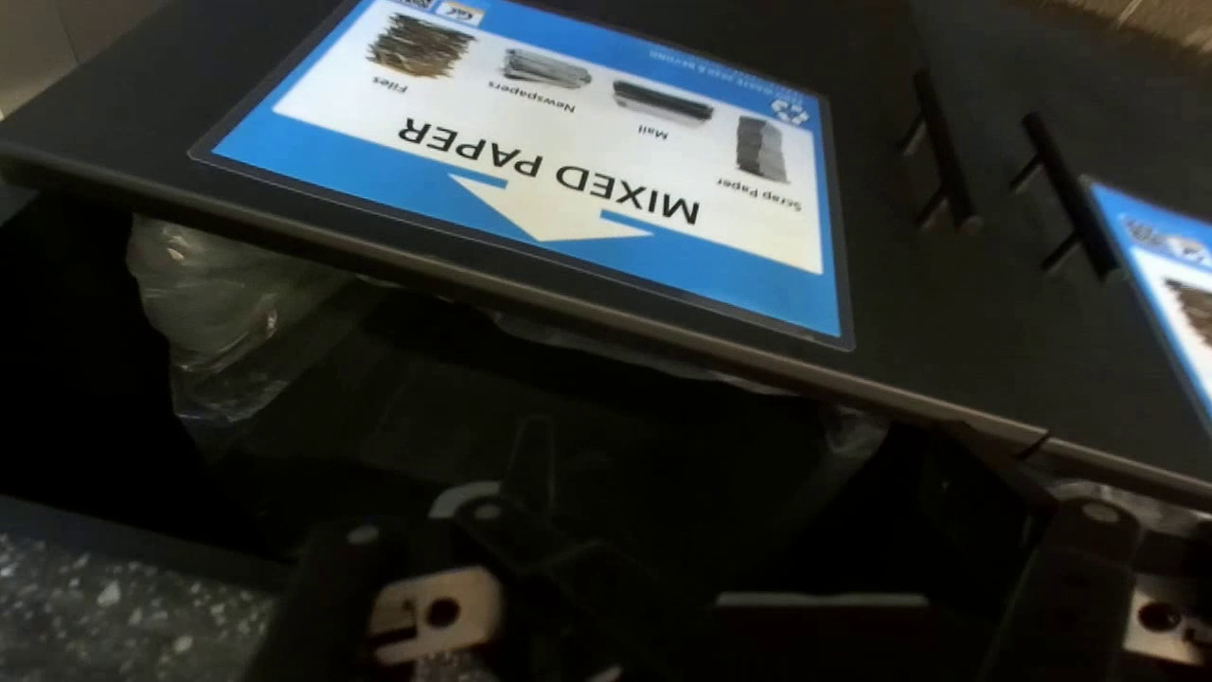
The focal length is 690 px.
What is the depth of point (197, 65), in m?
0.32
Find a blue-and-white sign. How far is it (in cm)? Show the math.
Position in the image: (486, 115)
Endpoints: (297, 63), (837, 219)
Size in pixels = sqrt((837 - 297)^2 + (219 - 63)^2) = 562 px
Physical size: about 28.5 cm
Distance from the camera = focal length * physical size / size in pixels = 690 * 28.5 / 562 = 35.0 cm
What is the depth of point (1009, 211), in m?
0.42
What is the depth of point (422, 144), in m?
0.33
